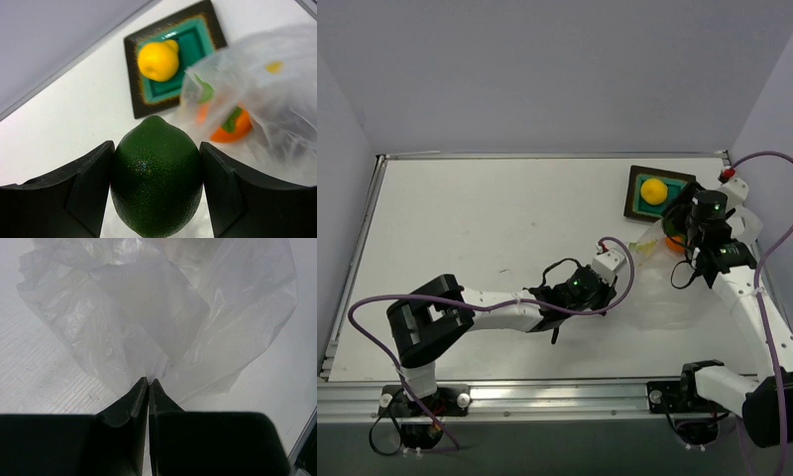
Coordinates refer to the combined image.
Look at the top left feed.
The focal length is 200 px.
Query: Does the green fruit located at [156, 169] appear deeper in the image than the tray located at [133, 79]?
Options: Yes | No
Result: No
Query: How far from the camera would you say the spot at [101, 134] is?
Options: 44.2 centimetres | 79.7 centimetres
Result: 44.2 centimetres
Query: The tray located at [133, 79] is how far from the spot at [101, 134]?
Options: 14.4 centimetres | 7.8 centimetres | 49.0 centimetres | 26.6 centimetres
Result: 14.4 centimetres
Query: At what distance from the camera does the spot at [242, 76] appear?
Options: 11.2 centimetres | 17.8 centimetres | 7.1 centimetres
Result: 17.8 centimetres
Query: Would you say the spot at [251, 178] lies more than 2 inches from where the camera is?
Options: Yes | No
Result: Yes
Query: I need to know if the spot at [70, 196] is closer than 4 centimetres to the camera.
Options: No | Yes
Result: No
